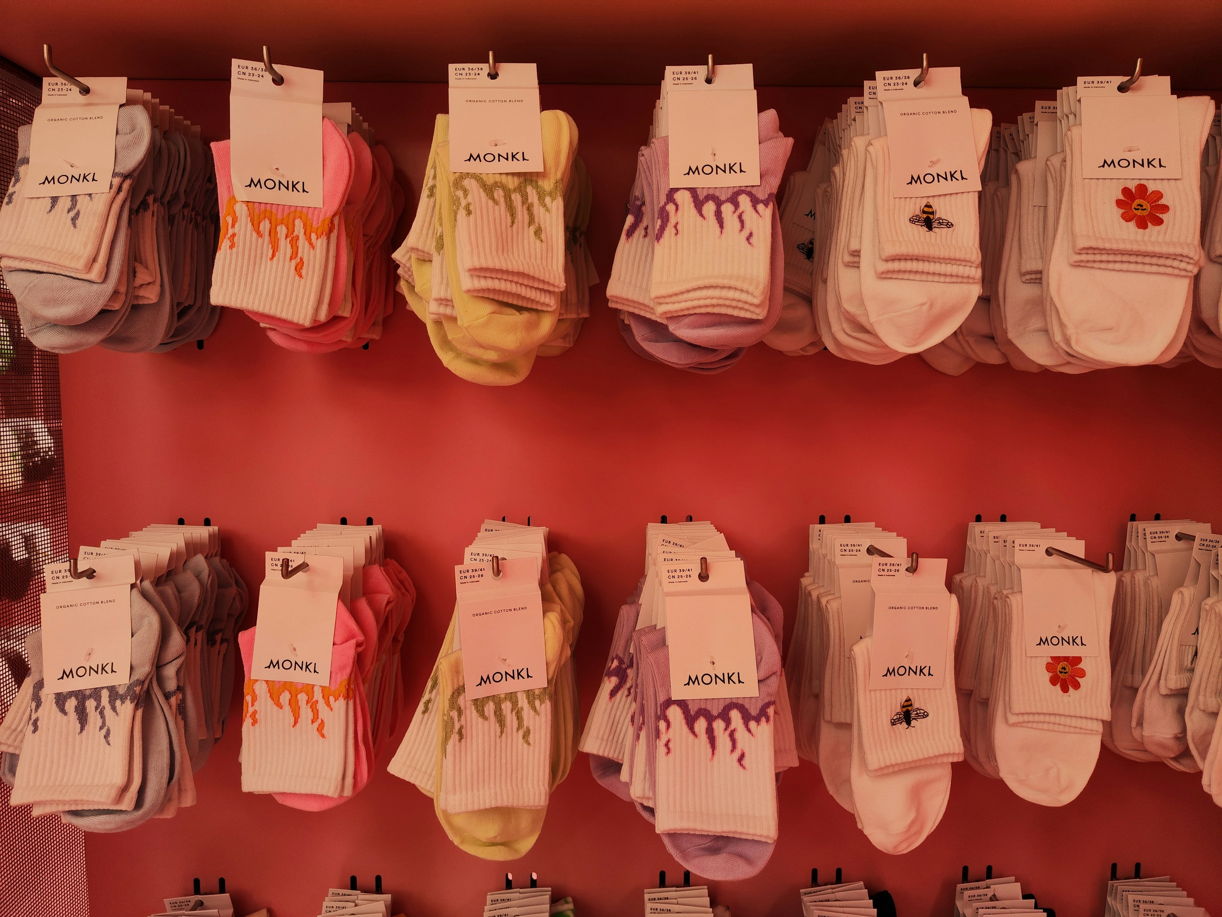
### Does the gap between the lens and the bee embroidered sock at pixel [900, 787] exceed 0.9 metres? (Y/N)
N.

### Guess how far the price tag at pixel [276, 135] is from the lens.
0.577 metres.

### As seen in the photo, which lies farther from the camera: the point at [853, 550] or the point at [497, 207]?
The point at [853, 550].

### In this picture, how far from the camera is the red flower embroidered sock at pixel [1051, 707]?
0.640 metres.

